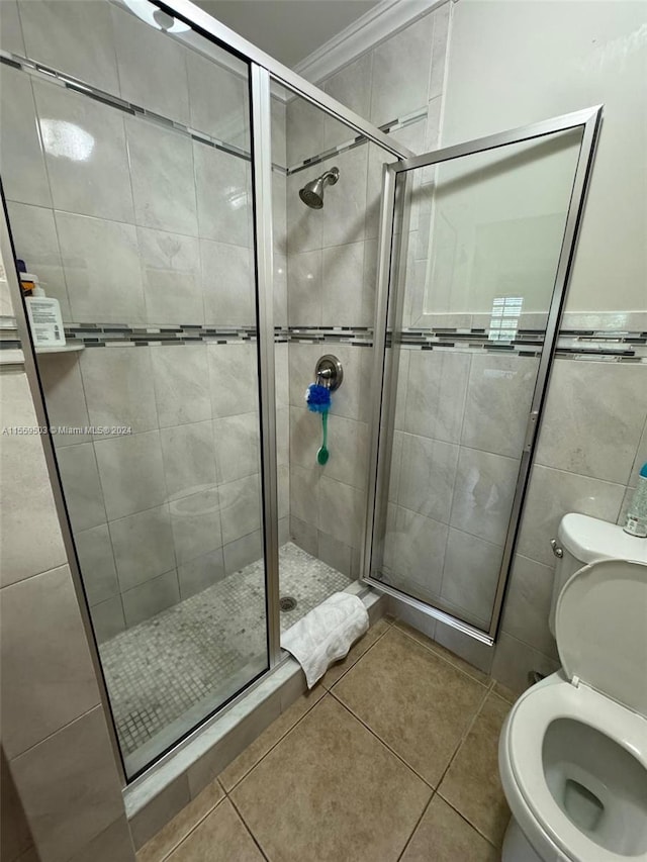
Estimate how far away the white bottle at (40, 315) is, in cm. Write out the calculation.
Edge pixels: (32, 274), (48, 348)
Physical size: about 21.8 cm
Size in the image = sqrt((48 - 32)^2 + (348 - 274)^2) = 76 px
Focal length: about 350 px
Distance from the camera = focal length * physical size / size in the image = 350 * 21.8 / 76 = 100.4 cm
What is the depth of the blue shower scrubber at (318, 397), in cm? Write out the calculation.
Edge pixels: (318, 383), (318, 413)
Physical size: about 14.4 cm
Size in the image = 413 - 383 = 30 px
Distance from the camera = focal length * physical size / size in the image = 350 * 14.4 / 30 = 168.0 cm
